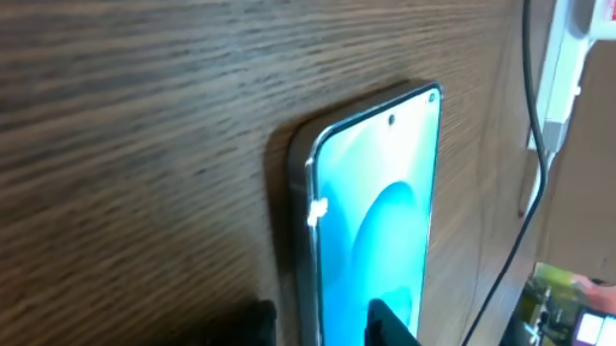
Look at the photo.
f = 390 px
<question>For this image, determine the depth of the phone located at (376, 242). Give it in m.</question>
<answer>Estimated at 0.12 m.</answer>
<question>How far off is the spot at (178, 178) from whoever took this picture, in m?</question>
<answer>About 0.07 m.</answer>
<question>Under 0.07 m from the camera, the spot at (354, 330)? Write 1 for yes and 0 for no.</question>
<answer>0</answer>
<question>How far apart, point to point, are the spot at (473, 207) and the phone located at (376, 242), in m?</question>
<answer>Close to 0.15 m.</answer>
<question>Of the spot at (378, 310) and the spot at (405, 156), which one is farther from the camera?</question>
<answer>The spot at (405, 156) is farther.</answer>
